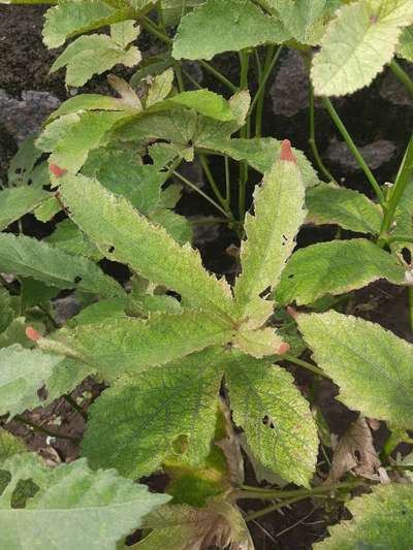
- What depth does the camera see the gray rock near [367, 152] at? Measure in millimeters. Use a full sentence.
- The z-distance from the camera to the gray rock near [367, 152] is 969 mm.
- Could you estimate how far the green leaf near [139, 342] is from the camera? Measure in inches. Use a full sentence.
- In camera coordinates, the green leaf near [139, 342] has a depth of 22.3 in.
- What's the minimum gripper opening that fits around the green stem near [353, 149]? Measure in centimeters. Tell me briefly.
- The width of the green stem near [353, 149] is 0.5 cm.
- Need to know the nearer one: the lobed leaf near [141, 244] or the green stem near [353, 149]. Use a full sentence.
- Checking the lobed leaf near [141, 244] against the green stem near [353, 149], the one with less depth is the lobed leaf.
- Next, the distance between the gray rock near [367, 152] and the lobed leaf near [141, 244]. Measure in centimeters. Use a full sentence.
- The lobed leaf near [141, 244] lies at a distance from the gray rock near [367, 152] of about 44.7 cm.
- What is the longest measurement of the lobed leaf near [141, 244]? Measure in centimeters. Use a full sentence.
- At full length, the lobed leaf near [141, 244] measures close to 12.5 cm.
